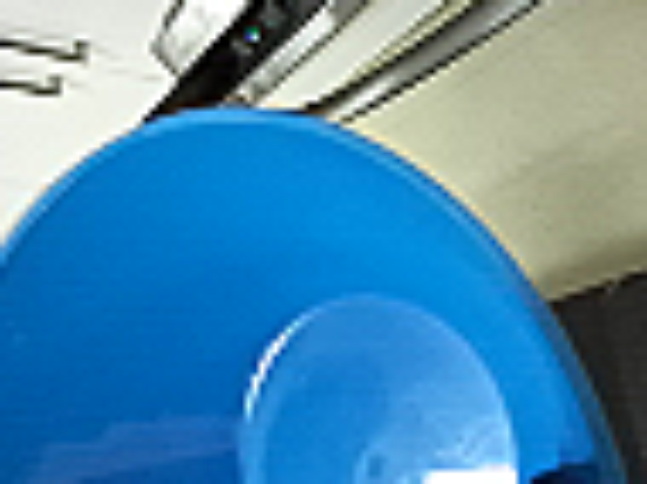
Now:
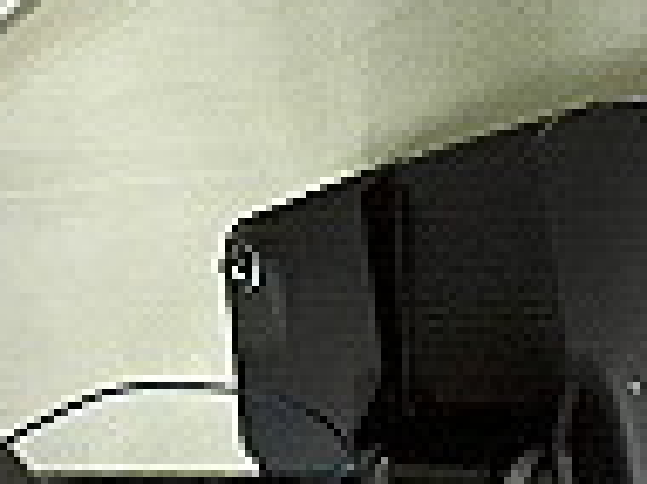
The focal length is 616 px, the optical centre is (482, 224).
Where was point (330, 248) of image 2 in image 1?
hidden
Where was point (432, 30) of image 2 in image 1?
[516, 213]
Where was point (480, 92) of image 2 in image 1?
[557, 259]
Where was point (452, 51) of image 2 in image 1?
[533, 228]
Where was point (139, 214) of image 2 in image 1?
hidden
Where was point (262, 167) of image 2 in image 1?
hidden
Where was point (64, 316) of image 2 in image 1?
hidden
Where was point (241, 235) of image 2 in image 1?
hidden
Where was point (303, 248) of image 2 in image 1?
hidden
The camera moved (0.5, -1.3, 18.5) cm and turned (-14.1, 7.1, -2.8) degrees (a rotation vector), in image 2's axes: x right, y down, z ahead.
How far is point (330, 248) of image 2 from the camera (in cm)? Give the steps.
In image 1: hidden, so can't triangulate
Depth ≈ 61.5 cm
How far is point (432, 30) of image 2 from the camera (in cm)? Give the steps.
In image 1: (516, 213)
Lens distortion: small
With the camera's turn undone = (516, 213) rotated by (14.1, -7.1, 2.8) degrees = (443, 57)
Parallax in y = 57 − 30 = 27 px
Pixels from centre = 57 − 224 = -167 px
Depth = (focal length × move down − pixels from centre × move ahead) / parallax = (616 × (-1.3) − (-167) × 18.5) / 27 = (-800.8 − (-3089.5)) / 27 = 2288.7 / 27 = 84.8 cm
